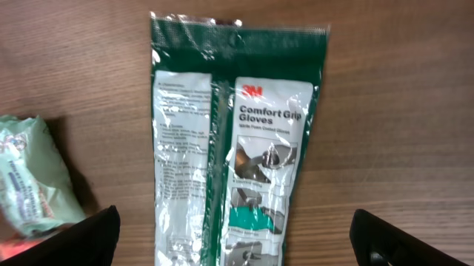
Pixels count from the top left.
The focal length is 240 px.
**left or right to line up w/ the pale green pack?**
left

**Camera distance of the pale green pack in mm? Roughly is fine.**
225 millimeters

